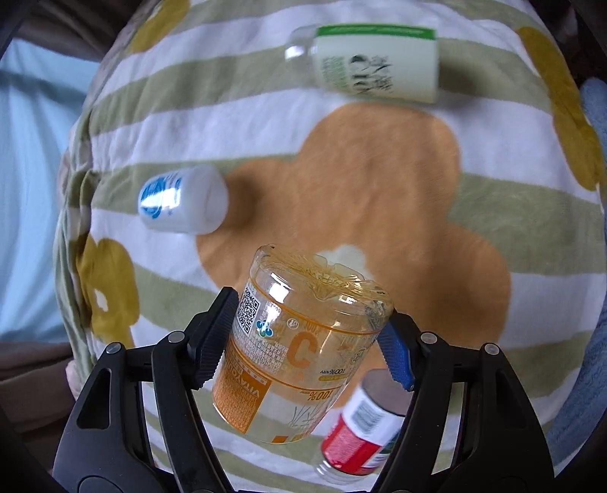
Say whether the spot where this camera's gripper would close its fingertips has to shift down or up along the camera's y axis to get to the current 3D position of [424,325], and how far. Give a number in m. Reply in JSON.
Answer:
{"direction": "down", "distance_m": 0.027}

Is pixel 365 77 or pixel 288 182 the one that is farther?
pixel 288 182

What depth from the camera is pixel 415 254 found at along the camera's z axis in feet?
0.488

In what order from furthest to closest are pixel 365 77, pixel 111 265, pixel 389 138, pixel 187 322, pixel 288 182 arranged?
pixel 111 265 > pixel 187 322 > pixel 288 182 > pixel 389 138 > pixel 365 77

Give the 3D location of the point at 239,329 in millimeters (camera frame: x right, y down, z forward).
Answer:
(-25, 36, 84)

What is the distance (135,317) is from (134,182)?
7.70 inches

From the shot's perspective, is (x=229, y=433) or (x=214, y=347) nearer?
(x=214, y=347)

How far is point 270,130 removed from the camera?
19.1 centimetres

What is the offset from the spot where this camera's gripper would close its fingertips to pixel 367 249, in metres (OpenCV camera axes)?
(0.045, -0.027, 0.032)

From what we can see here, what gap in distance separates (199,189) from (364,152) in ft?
0.429

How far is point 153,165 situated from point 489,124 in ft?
1.221

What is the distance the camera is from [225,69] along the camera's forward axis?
224mm

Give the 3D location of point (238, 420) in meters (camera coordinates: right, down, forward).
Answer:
(-0.029, 0.081, 0.078)

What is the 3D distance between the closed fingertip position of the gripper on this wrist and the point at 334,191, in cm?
8.5

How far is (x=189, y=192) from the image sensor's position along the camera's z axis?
165mm

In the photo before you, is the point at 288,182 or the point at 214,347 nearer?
the point at 214,347

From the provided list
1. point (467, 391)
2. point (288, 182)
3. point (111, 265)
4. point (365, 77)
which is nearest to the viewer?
point (467, 391)

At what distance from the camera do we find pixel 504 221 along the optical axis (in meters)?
0.123

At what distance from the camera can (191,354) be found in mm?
69

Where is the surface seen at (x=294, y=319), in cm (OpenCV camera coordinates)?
(-0.3, 2.7, 7.4)

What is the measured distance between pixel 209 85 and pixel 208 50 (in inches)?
2.89

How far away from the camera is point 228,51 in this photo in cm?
22.1

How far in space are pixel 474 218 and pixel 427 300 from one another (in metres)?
0.067

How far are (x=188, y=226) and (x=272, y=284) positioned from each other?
125mm

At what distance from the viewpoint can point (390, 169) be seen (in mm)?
158

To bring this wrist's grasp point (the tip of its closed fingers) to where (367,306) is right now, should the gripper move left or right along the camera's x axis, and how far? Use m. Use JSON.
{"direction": "right", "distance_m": 0.023}

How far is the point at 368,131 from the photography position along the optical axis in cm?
15.9
